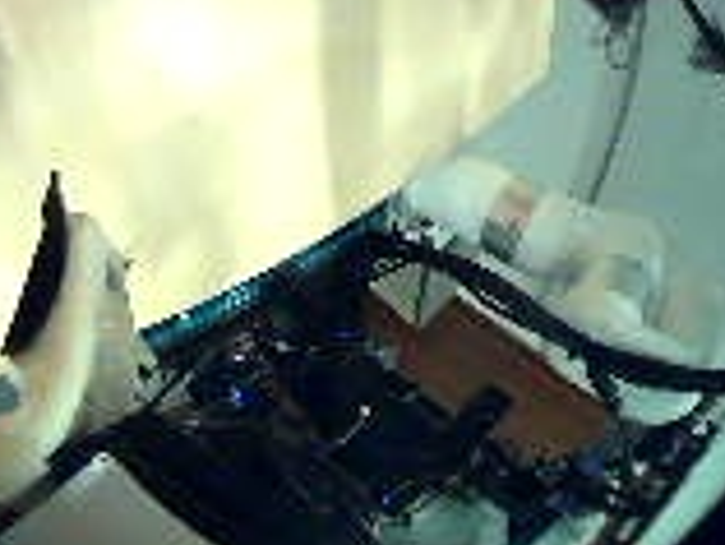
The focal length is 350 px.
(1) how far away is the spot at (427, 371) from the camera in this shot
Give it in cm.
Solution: The depth is 166.9 cm.
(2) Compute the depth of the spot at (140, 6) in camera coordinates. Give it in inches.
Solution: 4.0 in, roughly.
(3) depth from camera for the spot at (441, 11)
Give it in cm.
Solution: About 26.1 cm.
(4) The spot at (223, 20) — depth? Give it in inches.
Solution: 5.4 in, roughly.
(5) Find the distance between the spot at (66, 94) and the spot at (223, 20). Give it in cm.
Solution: 9.2 cm
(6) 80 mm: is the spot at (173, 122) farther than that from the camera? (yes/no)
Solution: yes
